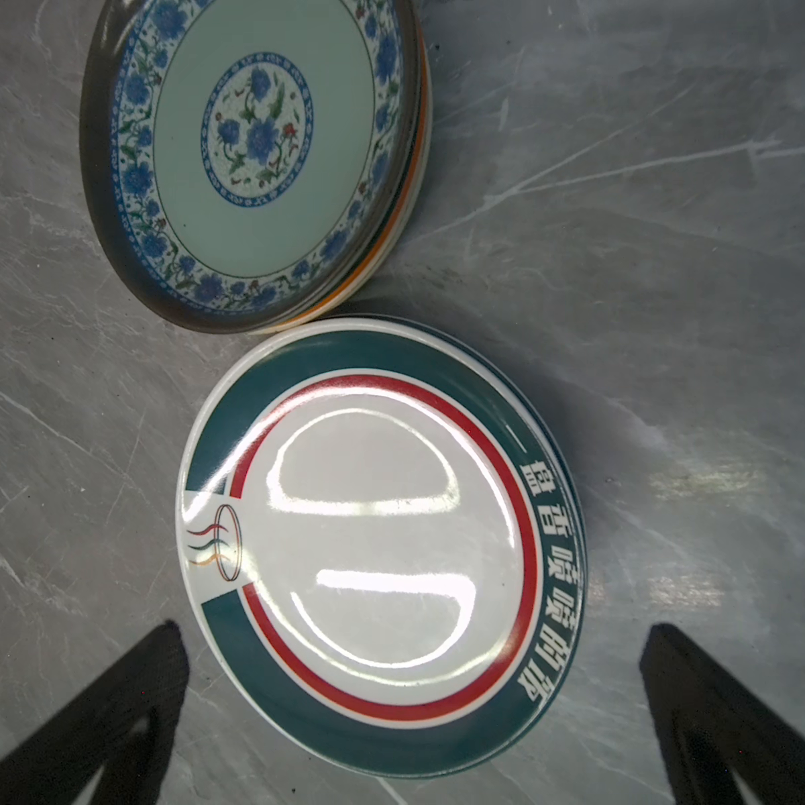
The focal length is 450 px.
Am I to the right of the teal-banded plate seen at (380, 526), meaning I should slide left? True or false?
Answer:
True.
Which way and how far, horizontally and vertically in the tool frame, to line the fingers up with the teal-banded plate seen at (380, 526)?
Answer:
Shift 0.6 inches left and 1.5 inches down.
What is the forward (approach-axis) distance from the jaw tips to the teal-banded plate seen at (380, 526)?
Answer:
It's 3.0 inches.
